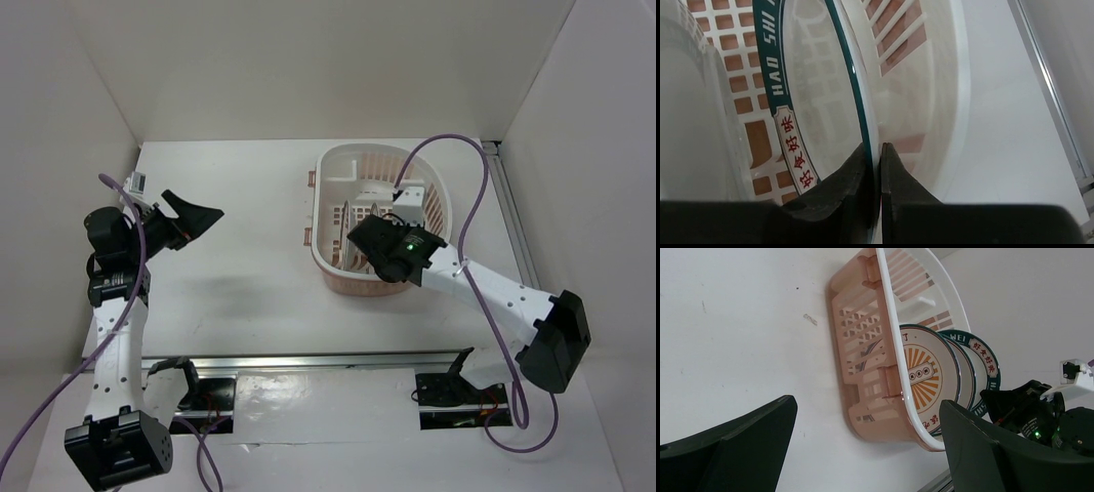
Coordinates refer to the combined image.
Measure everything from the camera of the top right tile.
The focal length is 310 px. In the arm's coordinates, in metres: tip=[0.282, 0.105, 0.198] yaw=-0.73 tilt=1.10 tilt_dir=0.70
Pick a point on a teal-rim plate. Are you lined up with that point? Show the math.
Teal-rim plate: pixel (819, 82)
Spot straight below the gripper: (837, 164)
Error right in the picture ≈ -0.026 m
Error up in the picture ≈ 0.051 m
Picture right, in the arm's axes = (cos(yaw), sin(yaw)) = (cos(-0.73), sin(-0.73)) = (0.745, -0.667)
Picture up, in the arm's axes = (-sin(yaw), cos(yaw)) = (0.667, 0.745)
Move = error right × picture right + error up × picture up = -0.026 × (0.745, -0.667) + 0.051 × (0.667, 0.745) = (0.015, 0.055) m
New position = tip + move = (0.282, 0.105) + (0.015, 0.055) = (0.297, 0.160) m
Length of the move = √(0.015² + 0.055²) = 0.057 m
Lined up (within 0.02 m)? 0.057 ≥ 0.02, so no
